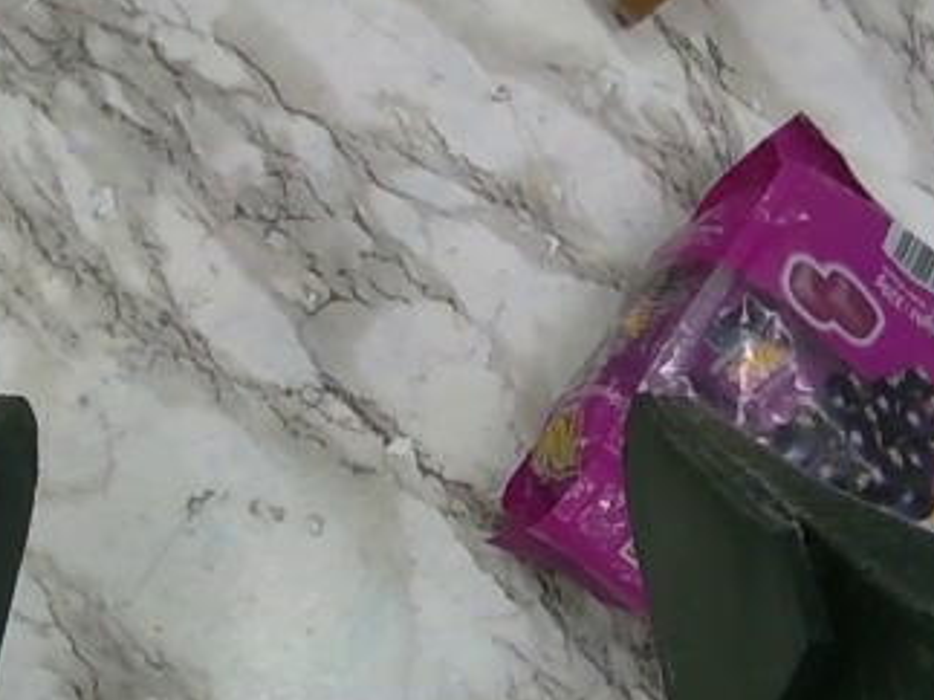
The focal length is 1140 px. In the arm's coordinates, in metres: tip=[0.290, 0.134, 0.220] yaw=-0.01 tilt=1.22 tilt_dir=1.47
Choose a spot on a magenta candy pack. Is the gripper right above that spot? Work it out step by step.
Magenta candy pack: pixel (811, 360)
Where the gripper would land: (180, 553)
Gap right in the image ≈ 0.177 m
Gap up in the image ≈ 0.052 m
Image right, in the arm's axes = (cos(yaw), sin(yaw)) = (cos(-0.01), sin(-0.01)) = (1.000, -0.010)
Image up, in the arm's axes = (-sin(yaw), cos(yaw)) = (0.010, 1.000)
Move = gap right × image right + gap up × image up = 0.177 × (1.000, -0.010) + 0.052 × (0.010, 1.000) = (0.178, 0.050) m
Goal = tip + move = (0.290, 0.134) + (0.178, 0.050) = (0.468, 0.184) m
Distance to move = √(0.178² + 0.050²) = 0.185 m
Lined up (within 0.02 m)? 0.185 ≥ 0.02, so no
